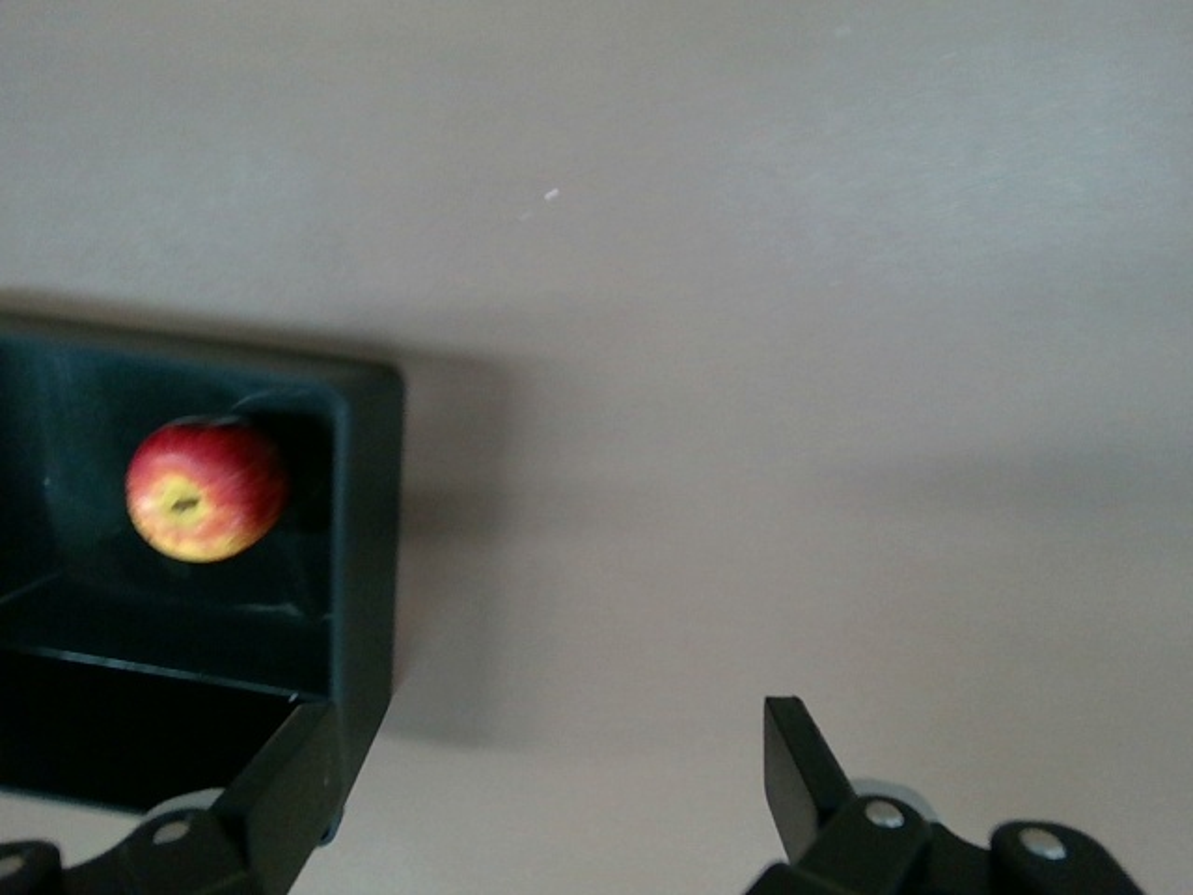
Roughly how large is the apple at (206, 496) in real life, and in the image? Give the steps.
True size ≈ 7.5 cm
Opposite edges: (206, 418), (206, 562)
Apparent size = 562 − 418 = 144 px
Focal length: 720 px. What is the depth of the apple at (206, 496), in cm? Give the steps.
Depth = focal length × true size / apparent size = 720 × 7.5 / 144 = 37.5 cm
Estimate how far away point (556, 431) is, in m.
0.40
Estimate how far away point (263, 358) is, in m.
0.37
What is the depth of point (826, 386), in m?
0.38
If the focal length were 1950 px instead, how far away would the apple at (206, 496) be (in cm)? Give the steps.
Depth = focal length × true size / apparent size = 1950 × 7.5 / 144 = 101.6 cm
